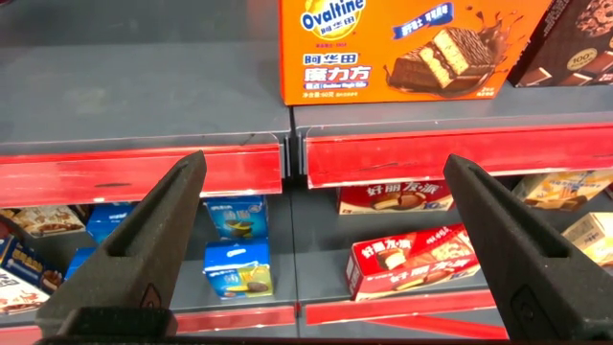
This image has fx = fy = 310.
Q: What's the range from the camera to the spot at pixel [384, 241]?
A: 0.50 m
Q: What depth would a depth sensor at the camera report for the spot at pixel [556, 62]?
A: 0.25 m
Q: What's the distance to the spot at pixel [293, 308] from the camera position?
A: 0.57 m
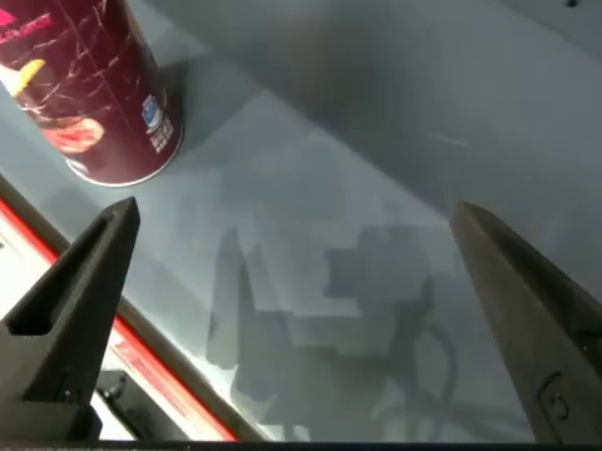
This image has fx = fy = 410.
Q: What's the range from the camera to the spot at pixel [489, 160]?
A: 0.25 m
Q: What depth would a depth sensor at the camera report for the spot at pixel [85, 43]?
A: 0.14 m
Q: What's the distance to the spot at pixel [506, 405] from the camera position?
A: 0.20 m
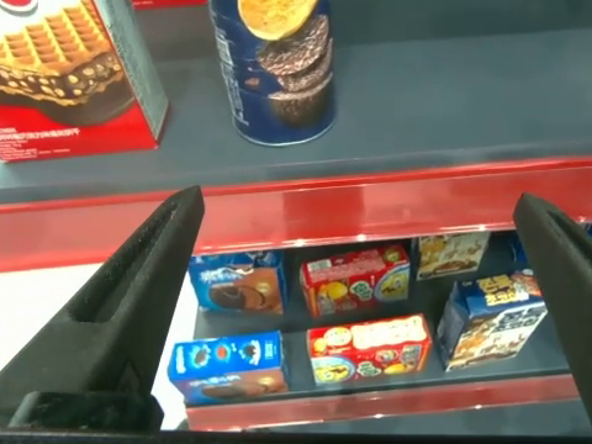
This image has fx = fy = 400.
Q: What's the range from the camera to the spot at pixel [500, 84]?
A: 0.25 m
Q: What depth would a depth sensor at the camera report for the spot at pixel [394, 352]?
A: 0.46 m
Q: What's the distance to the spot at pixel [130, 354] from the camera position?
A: 0.08 m
